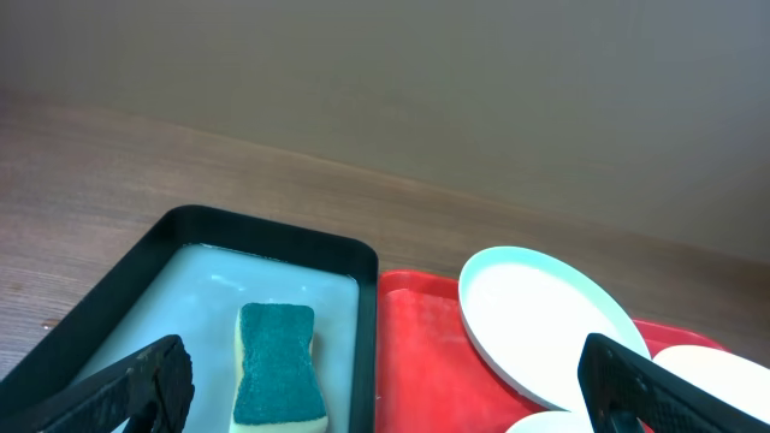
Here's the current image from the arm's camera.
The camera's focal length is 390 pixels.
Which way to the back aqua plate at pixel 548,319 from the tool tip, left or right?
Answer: Right.
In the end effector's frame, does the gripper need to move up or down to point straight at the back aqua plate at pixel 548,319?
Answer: It's down in the gripper's frame.
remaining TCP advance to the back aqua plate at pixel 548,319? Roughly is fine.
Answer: 10 inches more.
